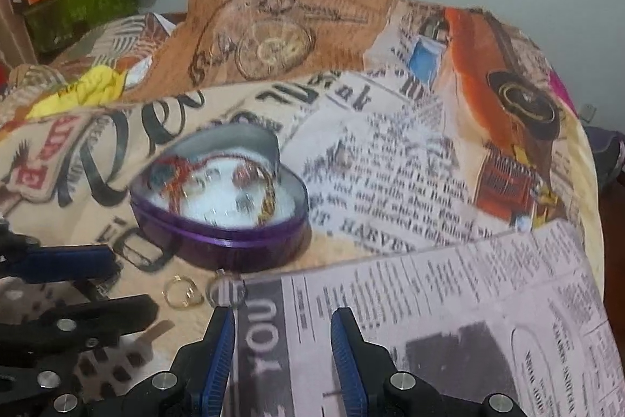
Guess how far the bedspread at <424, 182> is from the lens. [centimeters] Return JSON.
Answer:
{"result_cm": 21.9}
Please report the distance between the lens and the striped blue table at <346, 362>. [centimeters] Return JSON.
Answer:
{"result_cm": null}
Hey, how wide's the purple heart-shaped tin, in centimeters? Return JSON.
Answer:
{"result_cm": 9.9}
